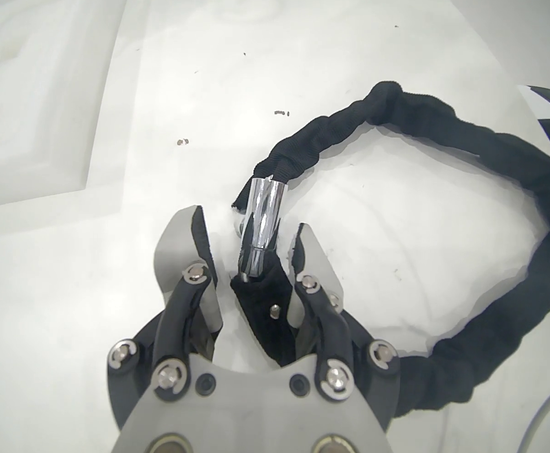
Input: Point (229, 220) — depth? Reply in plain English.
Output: Somewhere near 14.0 centimeters.
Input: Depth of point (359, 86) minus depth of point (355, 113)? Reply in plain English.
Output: It's 2.8 centimeters deeper.
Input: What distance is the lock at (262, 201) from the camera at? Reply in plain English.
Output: About 11.0 centimeters from the camera.
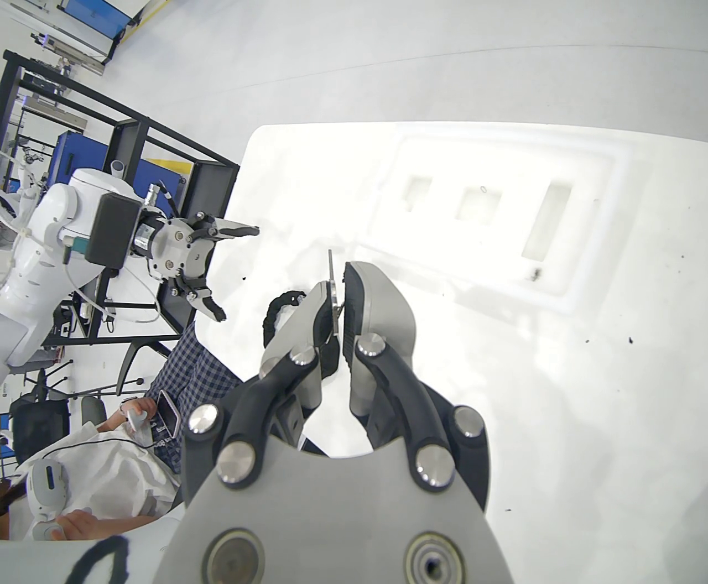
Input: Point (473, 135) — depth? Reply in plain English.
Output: Somewhere near 36.8 centimeters.
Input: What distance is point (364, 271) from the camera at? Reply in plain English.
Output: About 11.3 centimeters from the camera.
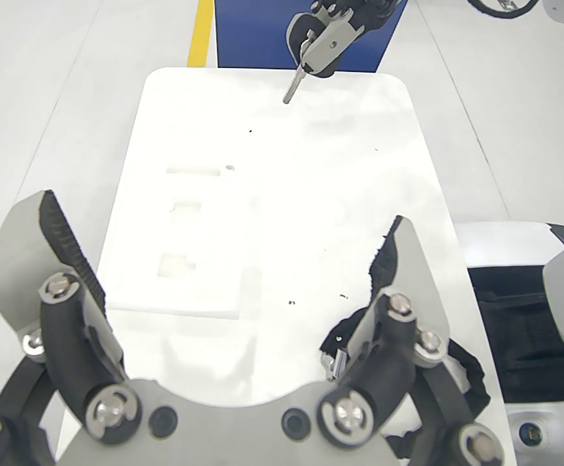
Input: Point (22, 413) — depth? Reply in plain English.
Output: Somewhere near 6.7 centimeters.
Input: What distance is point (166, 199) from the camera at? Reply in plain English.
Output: About 50.3 centimeters from the camera.
